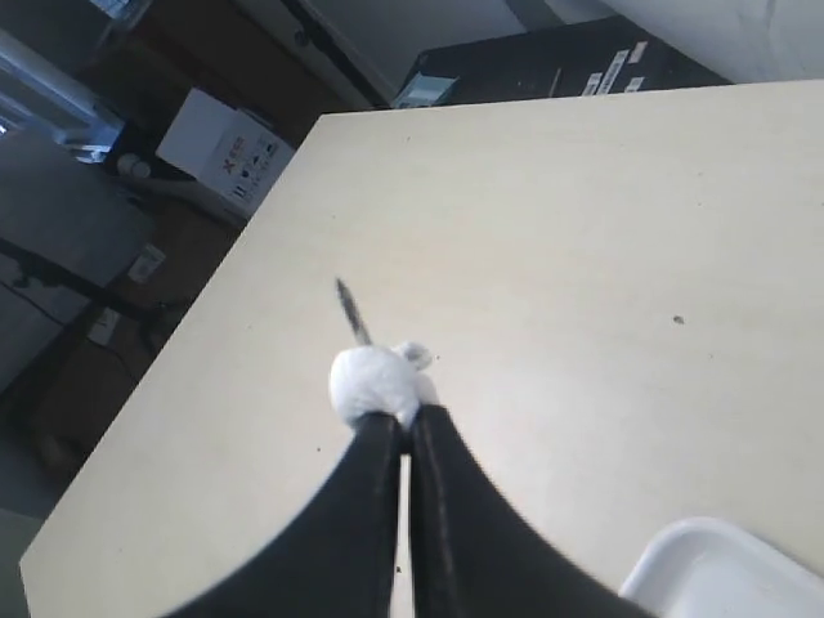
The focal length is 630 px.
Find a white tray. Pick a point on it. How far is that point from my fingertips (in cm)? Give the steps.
Where the fingertips would meet: at (407, 451), depth ~ 12.0 cm
White tray: at (704, 569), depth ~ 29.4 cm
Forward = object depth - fingertip depth = 29.4 - 12.0 = 17.4 cm
Right of the fingertips ~ 13.5 cm
Down from the fingertips ~ 10.0 cm
Straight-line distance = sqrt(forward**2 + right**2 + down**2) = sqrt(17.4**2 + 13.5**2 + 10.0**2) = 24.2 cm
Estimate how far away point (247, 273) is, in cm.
80.5
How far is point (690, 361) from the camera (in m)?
0.35
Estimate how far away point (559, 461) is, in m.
0.37
